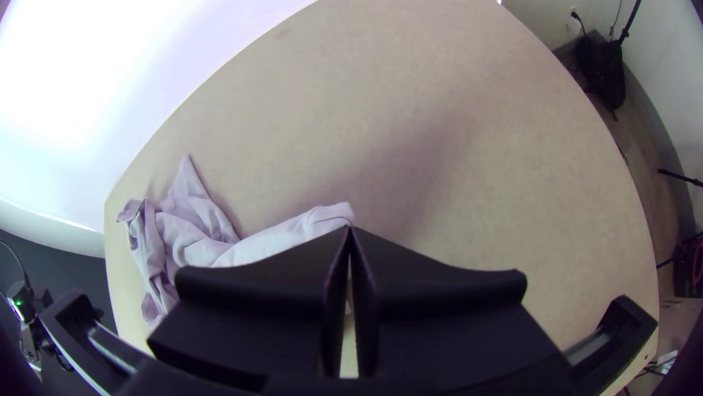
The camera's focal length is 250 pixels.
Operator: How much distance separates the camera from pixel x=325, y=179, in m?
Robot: 0.271
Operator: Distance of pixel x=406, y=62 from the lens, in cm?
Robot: 27.4
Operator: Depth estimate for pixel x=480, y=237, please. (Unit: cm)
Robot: 19.8
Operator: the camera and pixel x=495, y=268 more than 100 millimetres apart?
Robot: Yes.
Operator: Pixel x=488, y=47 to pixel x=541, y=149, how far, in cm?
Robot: 13.6
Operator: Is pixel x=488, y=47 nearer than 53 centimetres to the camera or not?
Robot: Yes.
